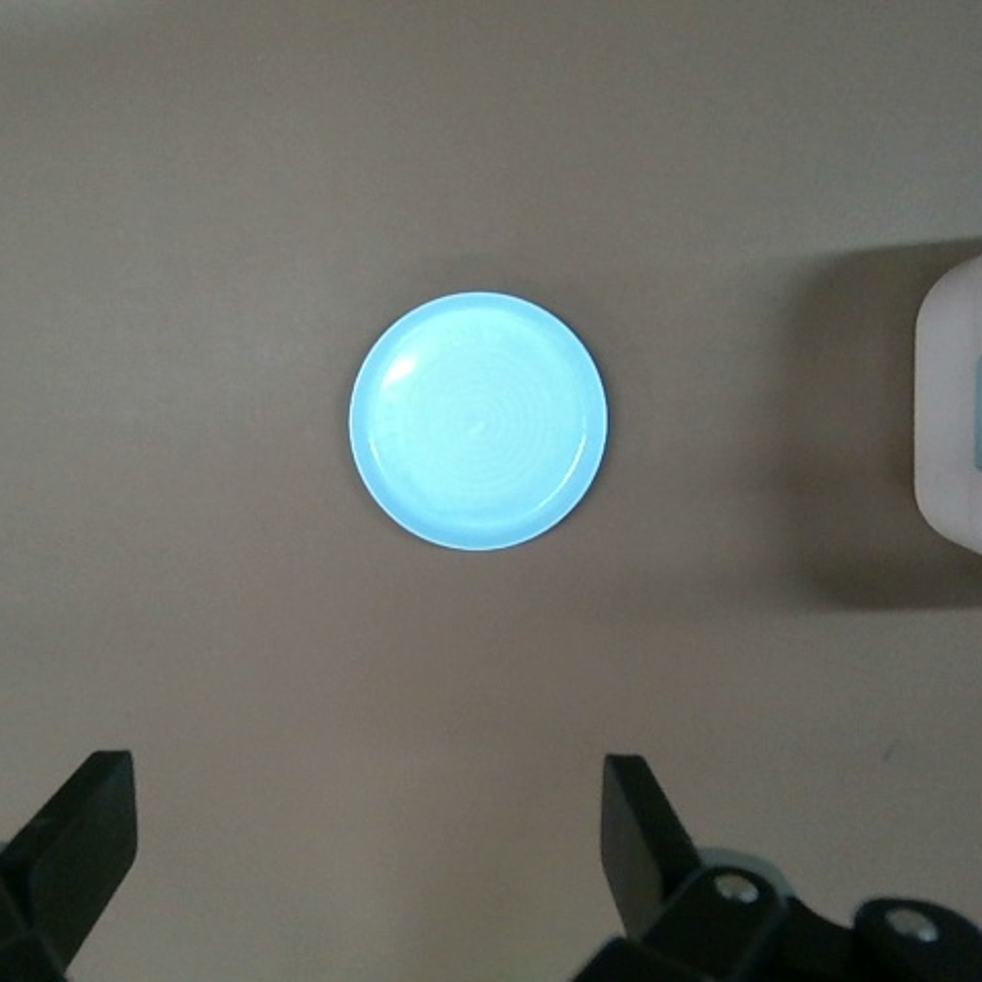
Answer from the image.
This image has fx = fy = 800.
Operator: Left or right of the claw is the blue plate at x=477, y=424?
Robot: Right.
Operator: What's the along-axis gap between the gripper tips and the blue plate? A rough figure will do.
Robot: 429mm.
Operator: quick one: wrist camera frame, up or down for the fingers to point at the blue plate
Robot: Up.
